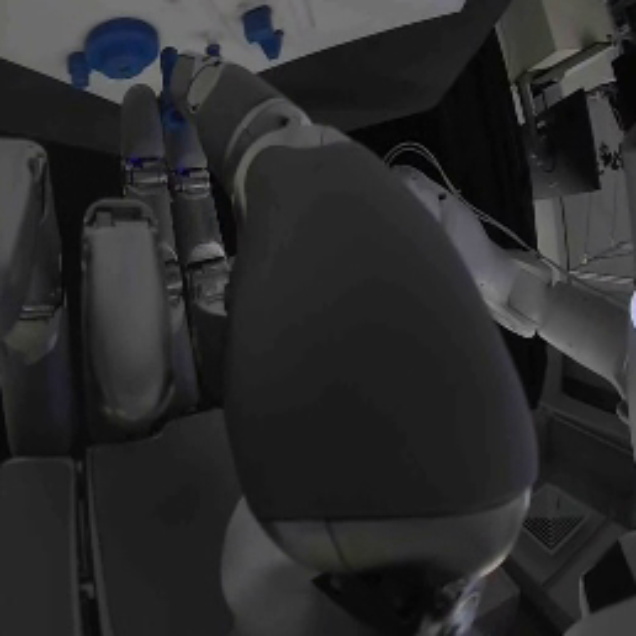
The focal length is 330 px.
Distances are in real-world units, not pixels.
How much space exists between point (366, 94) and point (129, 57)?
1.317 ft

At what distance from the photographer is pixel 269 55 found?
0.243 metres

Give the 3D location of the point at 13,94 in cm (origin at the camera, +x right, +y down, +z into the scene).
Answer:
(-27.9, -14.9, 18.5)

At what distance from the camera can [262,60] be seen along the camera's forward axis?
28.9 centimetres

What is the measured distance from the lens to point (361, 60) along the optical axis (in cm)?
35.7

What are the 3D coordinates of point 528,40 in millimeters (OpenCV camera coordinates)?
(1040, -924, 1151)

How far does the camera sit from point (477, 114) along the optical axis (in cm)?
146.2

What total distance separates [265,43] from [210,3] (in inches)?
2.41

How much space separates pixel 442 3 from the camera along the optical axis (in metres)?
0.254

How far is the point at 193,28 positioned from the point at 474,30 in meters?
0.350

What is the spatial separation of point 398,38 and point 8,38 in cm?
38.6

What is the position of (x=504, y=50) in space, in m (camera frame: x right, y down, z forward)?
(1.012, -0.997, 1.325)

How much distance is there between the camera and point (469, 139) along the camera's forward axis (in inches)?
58.12

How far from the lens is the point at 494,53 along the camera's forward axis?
1.355m

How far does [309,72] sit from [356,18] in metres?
0.116

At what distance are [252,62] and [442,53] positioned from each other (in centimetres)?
28.1

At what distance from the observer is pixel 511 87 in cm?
135.4

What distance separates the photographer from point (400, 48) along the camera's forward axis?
0.347 m
